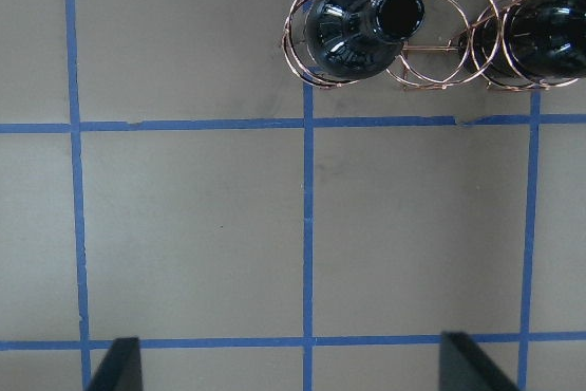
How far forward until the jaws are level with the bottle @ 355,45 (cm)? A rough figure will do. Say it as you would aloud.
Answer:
nineteen centimetres
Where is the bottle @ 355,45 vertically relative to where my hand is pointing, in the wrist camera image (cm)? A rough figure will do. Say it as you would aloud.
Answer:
up: twelve centimetres
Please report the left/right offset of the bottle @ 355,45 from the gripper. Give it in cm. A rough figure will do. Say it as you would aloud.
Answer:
right: six centimetres
